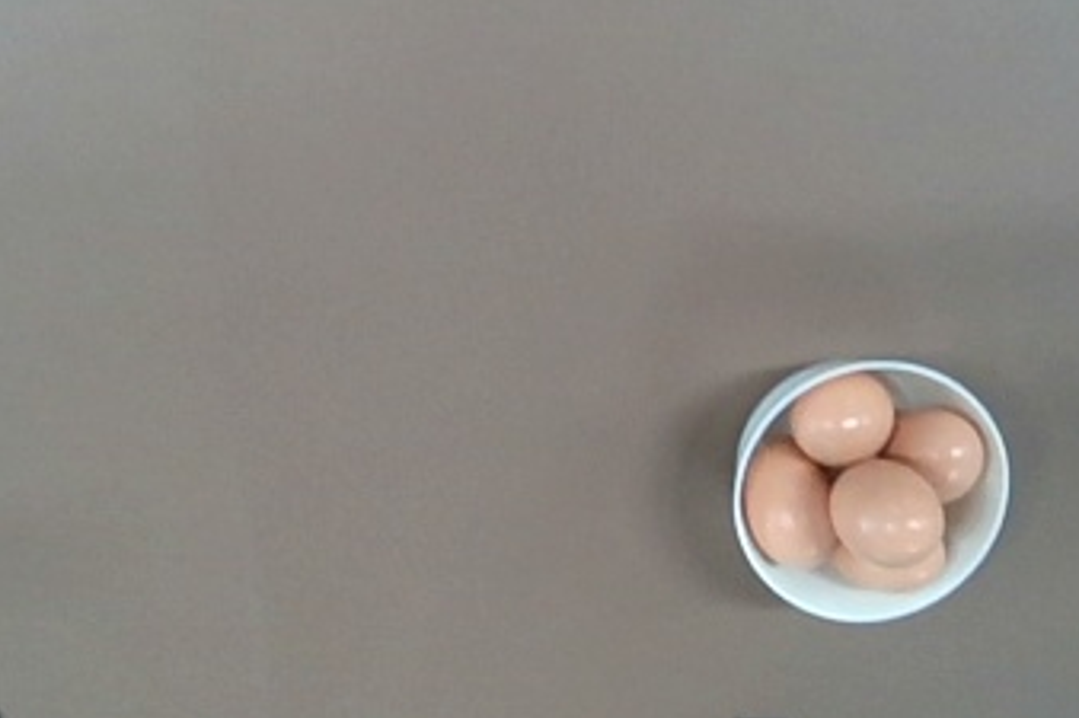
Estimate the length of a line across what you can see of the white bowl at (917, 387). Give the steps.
True size ~ 11.4 cm
Edges: (869, 359), (869, 620)
Size in the image = 620 - 359 = 261 px
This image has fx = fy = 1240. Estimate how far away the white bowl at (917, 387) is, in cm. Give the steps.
Depth = focal length * true size / size in the image = 1240 * 11.4 / 261 = 54.2 cm
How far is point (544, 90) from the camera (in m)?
0.53
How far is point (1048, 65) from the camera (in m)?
0.53
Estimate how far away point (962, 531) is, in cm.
53.6
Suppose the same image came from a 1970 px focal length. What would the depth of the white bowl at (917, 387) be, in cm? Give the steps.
Depth = focal length * true size / size in the image = 1970 * 11.4 / 261 = 86.0 cm
